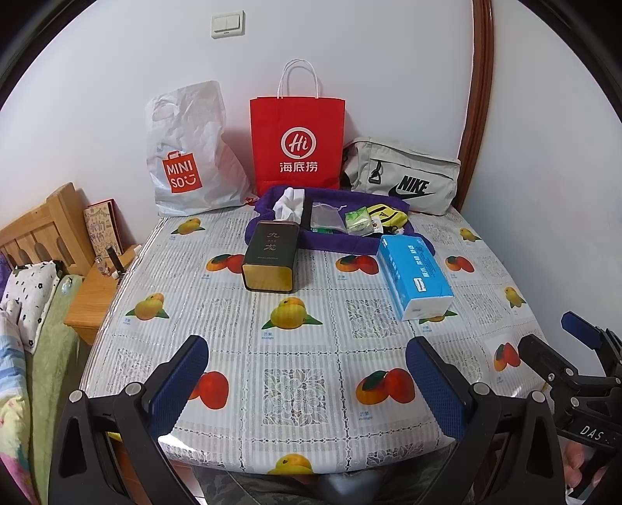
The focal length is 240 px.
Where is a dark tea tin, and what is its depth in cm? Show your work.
Location: (271, 256)
Edge pixels: (245, 253), (294, 258)
Apparent size = √((294 - 245)² + (258 - 253)²) = 49 px
True size ≈ 7.7 cm
Depth = focal length · true size / apparent size = 240 · 7.7 / 49 = 37.7 cm
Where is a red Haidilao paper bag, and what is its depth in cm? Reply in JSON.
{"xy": [297, 140], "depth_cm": 51.8}
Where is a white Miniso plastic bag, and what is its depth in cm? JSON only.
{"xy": [187, 155], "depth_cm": 42.1}
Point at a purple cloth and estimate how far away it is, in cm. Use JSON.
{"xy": [334, 241], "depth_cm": 45.5}
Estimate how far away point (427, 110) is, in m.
0.571
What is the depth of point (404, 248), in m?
0.394
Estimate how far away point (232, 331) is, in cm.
32.7
